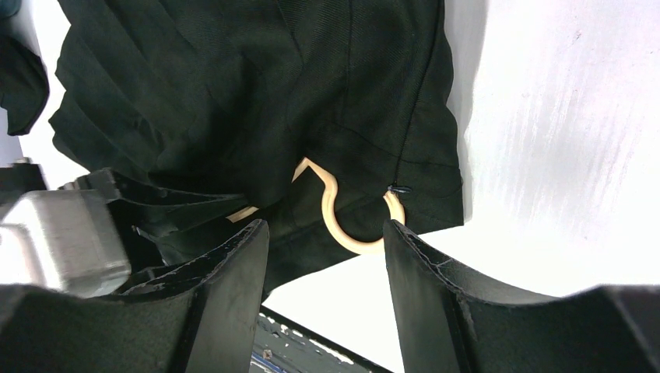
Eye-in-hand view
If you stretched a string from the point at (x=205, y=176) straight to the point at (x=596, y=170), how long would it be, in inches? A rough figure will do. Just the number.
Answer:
11
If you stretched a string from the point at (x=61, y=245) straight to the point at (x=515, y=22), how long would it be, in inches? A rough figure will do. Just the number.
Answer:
9
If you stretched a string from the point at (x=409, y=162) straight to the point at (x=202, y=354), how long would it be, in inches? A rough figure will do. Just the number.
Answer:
7
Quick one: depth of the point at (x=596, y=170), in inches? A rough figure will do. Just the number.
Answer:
7
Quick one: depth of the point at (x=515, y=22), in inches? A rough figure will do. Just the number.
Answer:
7
